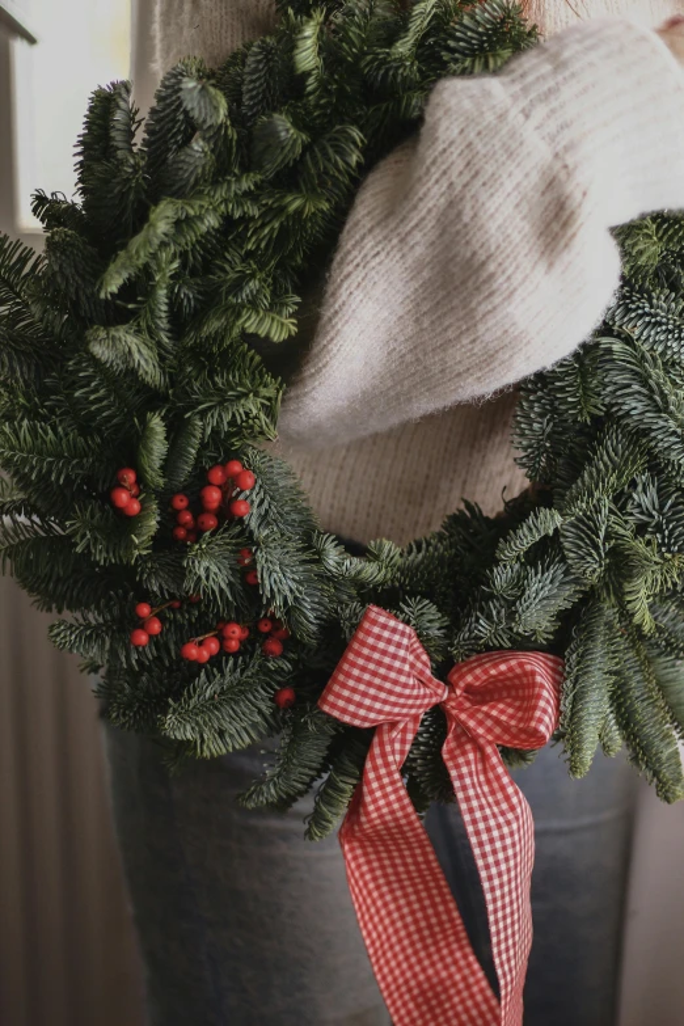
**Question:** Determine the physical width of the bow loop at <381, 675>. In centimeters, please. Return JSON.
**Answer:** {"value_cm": 6.6}

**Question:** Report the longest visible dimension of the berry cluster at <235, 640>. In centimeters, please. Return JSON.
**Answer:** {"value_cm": 6.4}

